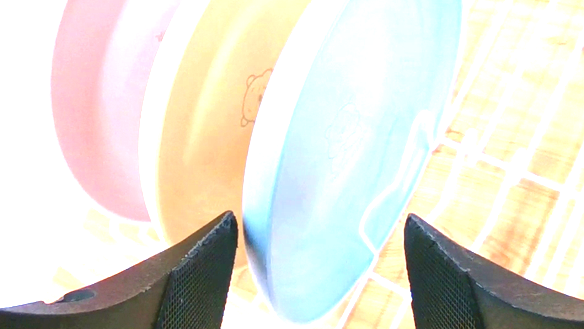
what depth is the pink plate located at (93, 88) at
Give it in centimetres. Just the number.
21.8
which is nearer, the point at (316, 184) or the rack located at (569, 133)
point at (316, 184)
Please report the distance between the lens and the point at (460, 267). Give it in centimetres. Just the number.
9.1
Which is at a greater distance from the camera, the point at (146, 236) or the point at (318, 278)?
point at (146, 236)
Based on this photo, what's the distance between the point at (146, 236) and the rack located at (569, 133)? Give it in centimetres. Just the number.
34.8
